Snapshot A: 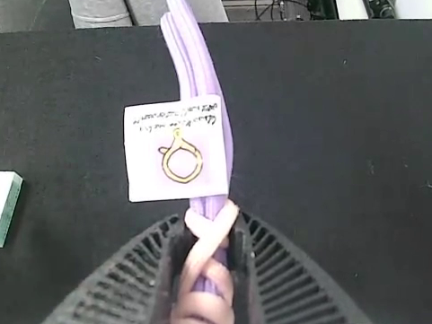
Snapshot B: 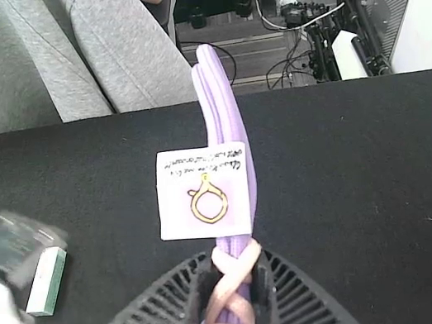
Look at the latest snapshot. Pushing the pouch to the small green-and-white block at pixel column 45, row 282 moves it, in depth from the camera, farther
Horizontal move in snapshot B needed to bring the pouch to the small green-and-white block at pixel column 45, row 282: left.
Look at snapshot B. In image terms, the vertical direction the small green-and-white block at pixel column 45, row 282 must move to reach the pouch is up.
